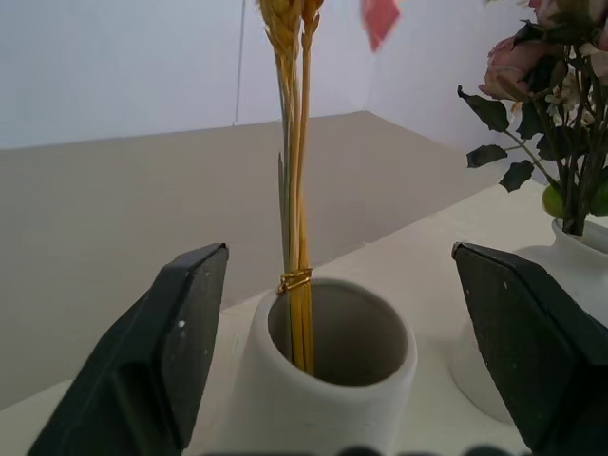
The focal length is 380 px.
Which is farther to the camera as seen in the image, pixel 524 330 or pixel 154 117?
pixel 154 117

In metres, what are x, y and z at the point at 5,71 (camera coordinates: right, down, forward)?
(-0.341, -0.180, 0.420)

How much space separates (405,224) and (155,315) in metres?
0.46

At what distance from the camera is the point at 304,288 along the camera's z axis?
145 millimetres

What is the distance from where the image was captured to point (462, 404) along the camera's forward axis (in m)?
0.27

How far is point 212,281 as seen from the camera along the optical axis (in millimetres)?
90

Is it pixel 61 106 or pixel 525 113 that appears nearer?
pixel 525 113

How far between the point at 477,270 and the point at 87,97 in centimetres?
54.9

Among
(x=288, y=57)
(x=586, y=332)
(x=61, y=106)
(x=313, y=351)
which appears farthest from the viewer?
(x=61, y=106)

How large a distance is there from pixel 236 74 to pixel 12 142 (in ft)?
1.11

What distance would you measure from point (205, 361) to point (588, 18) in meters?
0.24

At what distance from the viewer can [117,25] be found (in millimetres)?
474

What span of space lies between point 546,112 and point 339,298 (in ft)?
0.57

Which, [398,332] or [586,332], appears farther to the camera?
[398,332]

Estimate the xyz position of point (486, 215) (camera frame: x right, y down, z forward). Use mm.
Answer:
(274, -22, 560)

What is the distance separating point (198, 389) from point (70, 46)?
524mm

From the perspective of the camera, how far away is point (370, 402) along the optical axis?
0.11 metres

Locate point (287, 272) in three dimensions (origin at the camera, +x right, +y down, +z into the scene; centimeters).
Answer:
(-0.7, 1.7, 14.6)

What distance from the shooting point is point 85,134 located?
510mm

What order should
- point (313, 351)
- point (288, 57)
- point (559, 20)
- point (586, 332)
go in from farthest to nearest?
point (559, 20)
point (313, 351)
point (288, 57)
point (586, 332)

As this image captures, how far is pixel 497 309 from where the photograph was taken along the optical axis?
8.1 cm

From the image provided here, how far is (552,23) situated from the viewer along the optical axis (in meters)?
0.19

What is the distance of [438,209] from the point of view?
549 millimetres
